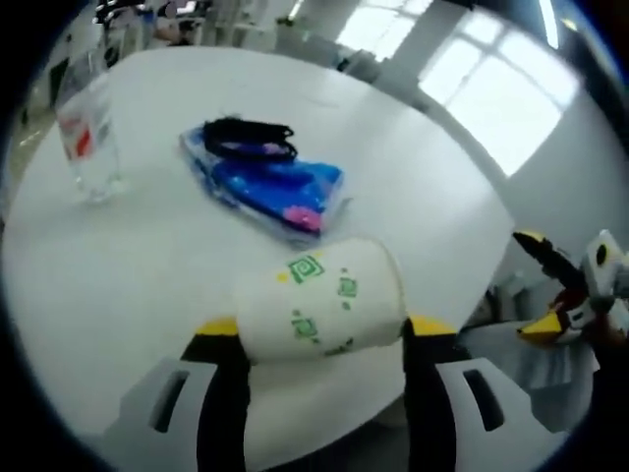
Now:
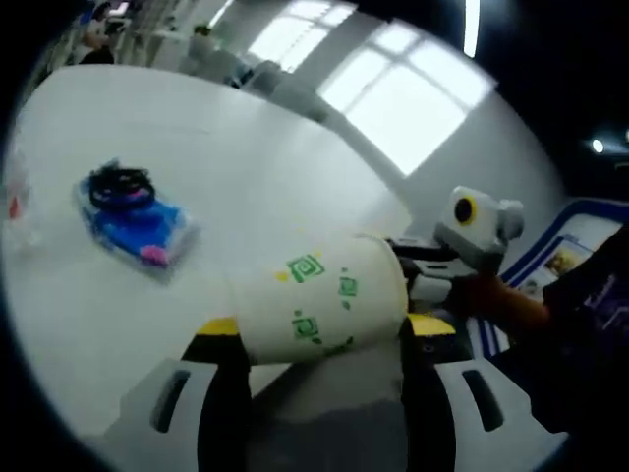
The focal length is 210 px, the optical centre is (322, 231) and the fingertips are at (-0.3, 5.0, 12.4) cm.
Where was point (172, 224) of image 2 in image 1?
[329, 185]
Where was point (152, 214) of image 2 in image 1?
[298, 172]
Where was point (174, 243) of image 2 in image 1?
[334, 206]
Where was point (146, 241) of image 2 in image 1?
[291, 202]
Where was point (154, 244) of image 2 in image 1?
[304, 205]
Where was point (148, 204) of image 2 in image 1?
[289, 161]
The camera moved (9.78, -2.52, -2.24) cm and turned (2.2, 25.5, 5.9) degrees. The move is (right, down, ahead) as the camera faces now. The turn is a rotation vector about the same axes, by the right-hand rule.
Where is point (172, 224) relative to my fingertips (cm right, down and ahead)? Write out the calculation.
Same point in image 1: (329, 185)
Lens distortion: too large to triangulate
Depth ~ 20.3 cm
Right of the camera ~ -17.9 cm
Down from the camera ~ -0.9 cm
From the fingertips = (right, down, depth) - fingertips = (-17.9, -0.9, 20.3) - (-0.3, 5.0, 12.4) = (-17.6, -5.9, 7.9) cm
Between the fingers? no
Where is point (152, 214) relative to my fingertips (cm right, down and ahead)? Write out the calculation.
Same point in image 1: (298, 172)
Lens distortion: too large to triangulate
Depth ~ 20.1 cm
Right of the camera ~ -21.6 cm
Down from the camera ~ -2.2 cm
From the fingertips = (right, down, depth) - fingertips = (-21.6, -2.2, 20.1) - (-0.3, 5.0, 12.4) = (-21.3, -7.2, 7.7) cm
Between the fingers? no
